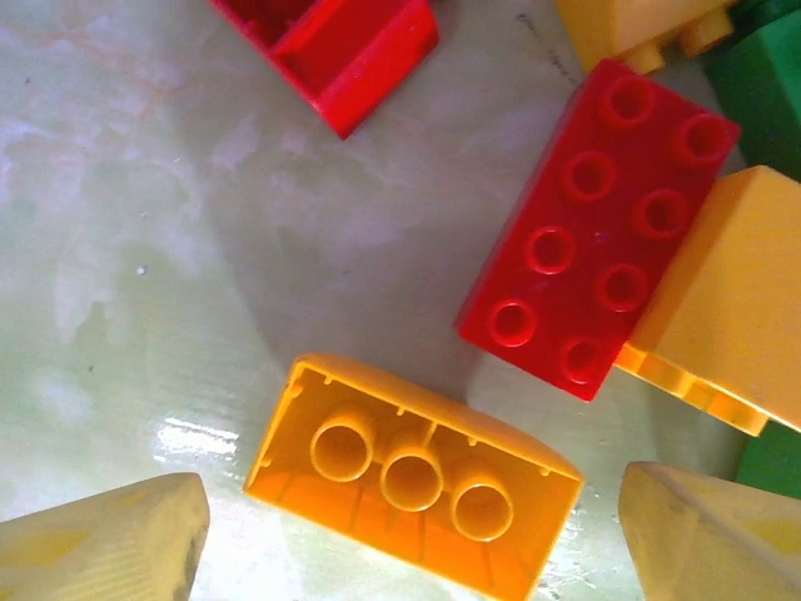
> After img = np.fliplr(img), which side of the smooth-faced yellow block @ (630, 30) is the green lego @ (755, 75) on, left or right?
left
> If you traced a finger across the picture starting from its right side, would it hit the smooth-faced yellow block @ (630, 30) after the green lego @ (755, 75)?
yes
